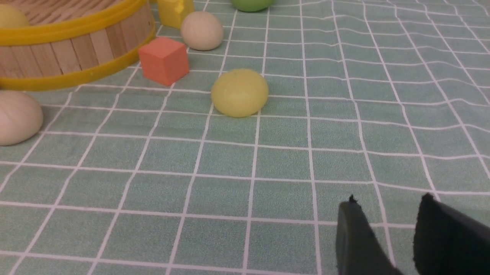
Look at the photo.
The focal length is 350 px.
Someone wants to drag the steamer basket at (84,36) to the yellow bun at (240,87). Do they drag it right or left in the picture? Right
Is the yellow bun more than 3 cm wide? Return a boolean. True
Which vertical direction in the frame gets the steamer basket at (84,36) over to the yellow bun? Down
